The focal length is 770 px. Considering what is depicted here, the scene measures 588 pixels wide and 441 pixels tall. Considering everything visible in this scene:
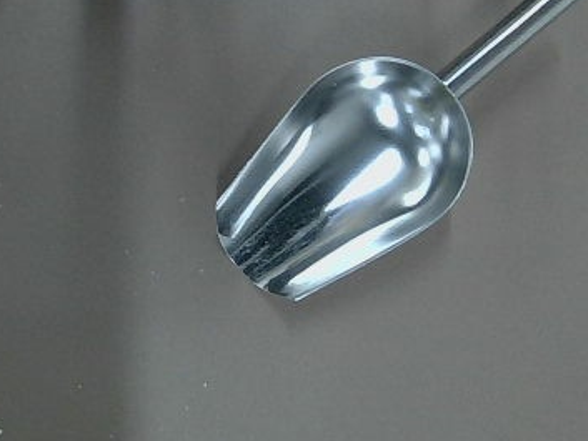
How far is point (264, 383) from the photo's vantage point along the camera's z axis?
437mm

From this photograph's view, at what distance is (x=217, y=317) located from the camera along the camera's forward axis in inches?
17.20

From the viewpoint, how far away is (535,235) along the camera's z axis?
0.457 m

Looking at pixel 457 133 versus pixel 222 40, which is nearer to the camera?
pixel 457 133

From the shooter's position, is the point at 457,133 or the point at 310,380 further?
the point at 310,380

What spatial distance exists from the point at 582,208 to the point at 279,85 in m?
0.188

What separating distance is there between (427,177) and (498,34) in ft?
0.275

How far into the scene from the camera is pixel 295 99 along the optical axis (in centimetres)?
44.8

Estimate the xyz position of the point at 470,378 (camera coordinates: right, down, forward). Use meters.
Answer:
(0.098, 0.089, 0.449)

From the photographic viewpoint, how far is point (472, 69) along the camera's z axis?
0.415 meters

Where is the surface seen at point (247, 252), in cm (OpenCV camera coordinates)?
(-2.6, 1.7, 42.7)

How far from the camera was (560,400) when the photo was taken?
45.3 cm

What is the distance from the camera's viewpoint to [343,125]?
418 millimetres

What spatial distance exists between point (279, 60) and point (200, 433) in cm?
21.8

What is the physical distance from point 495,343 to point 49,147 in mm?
278

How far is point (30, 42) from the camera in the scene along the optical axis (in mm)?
434

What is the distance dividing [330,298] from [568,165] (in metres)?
0.158

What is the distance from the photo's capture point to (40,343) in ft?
1.398

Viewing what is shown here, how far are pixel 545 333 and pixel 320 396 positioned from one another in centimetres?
13.2

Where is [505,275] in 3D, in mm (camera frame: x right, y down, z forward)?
(119, 31, 454)
